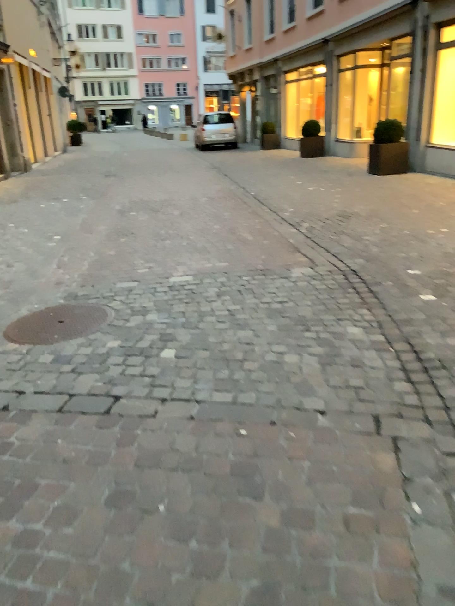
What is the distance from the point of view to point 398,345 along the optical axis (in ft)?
9.41

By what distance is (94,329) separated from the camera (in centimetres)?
326

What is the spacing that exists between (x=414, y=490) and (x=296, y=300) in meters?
1.92

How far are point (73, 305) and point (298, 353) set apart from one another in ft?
5.90

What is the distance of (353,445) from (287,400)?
423 mm

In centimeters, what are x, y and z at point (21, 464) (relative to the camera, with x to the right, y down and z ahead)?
(-81, 66, 199)

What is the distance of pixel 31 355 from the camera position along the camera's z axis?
117 inches

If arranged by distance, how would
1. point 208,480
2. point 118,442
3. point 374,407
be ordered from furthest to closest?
1. point 374,407
2. point 118,442
3. point 208,480

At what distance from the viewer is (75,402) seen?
241 cm

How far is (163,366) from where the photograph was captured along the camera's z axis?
8.90 feet

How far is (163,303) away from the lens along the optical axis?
364cm

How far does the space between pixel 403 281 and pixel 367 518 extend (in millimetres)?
2542

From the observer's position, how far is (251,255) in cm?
462

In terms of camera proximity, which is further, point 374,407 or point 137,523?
point 374,407

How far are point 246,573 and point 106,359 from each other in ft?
5.36

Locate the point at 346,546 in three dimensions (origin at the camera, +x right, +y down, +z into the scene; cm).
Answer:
(36, 76, 154)

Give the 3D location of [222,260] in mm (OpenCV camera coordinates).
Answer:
(-34, -324, 4527)

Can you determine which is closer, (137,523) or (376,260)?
(137,523)

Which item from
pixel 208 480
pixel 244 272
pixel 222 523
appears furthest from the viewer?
pixel 244 272

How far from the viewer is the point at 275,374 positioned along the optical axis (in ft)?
8.49

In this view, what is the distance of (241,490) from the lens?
5.83 feet

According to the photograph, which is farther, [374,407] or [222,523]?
[374,407]

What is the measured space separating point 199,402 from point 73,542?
0.90m
